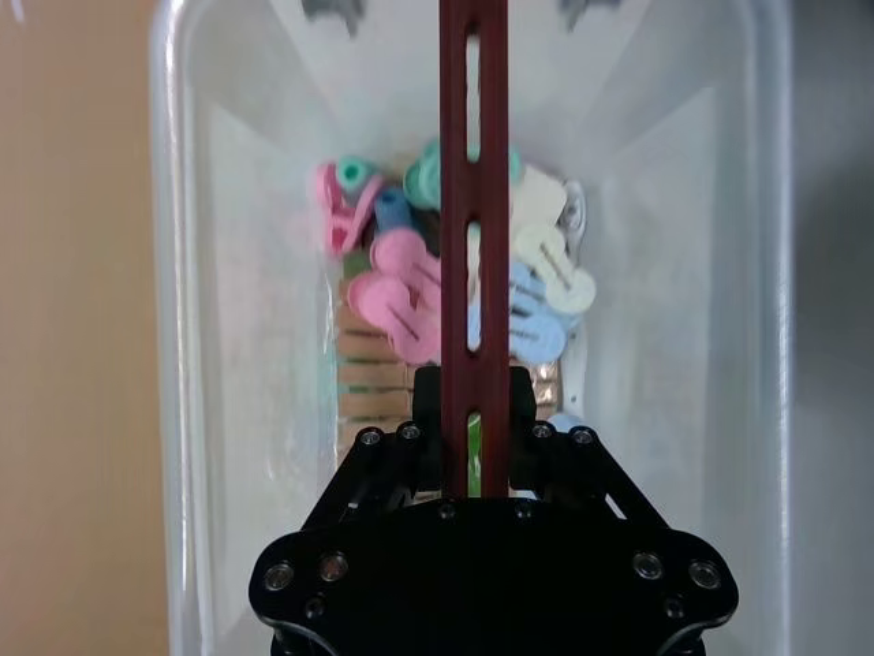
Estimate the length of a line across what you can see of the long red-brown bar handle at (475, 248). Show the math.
Actual size: about 1.8 cm
Opposite edges: (442, 248), (507, 248)
Apparent size = 507 - 442 = 65 px
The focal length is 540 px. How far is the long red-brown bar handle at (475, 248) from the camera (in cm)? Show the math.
Depth = focal length * actual size / apparent size = 540 * 1.8 / 65 = 15.0 cm
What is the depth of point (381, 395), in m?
0.292
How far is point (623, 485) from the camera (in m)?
0.139
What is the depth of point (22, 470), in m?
0.364
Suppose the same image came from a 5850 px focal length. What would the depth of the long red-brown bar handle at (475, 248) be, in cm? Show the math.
Depth = focal length * actual size / apparent size = 5850 * 1.8 / 65 = 162.0 cm
